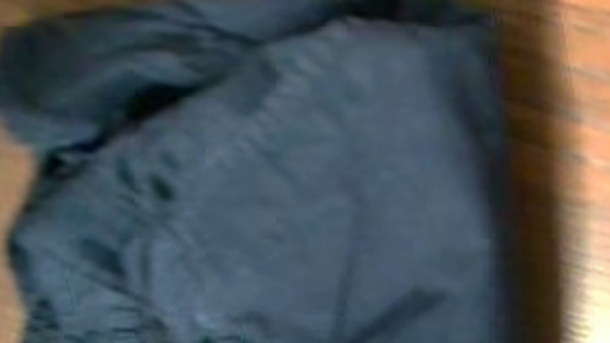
Tell me how far into the scene pixel [493, 142] sits, measured from the camera. Give it in inches. Tell me briefly.
Close to 10.1 in.
How far apart are pixel [493, 222] and pixel [535, 118] in real space, point to point (inches)? Tell me briefly.
roughly 2.3 in
Is pixel [425, 191] nearer than 5 in to the camera or not?
no
Depth reading at pixel [493, 222] (inches)? Tell me briefly.
Depth: 9.9 in.
Calculate the distance from pixel [325, 5] to pixel [193, 149]. Give it in inches. Tell me briefly.
Roughly 3.3 in.
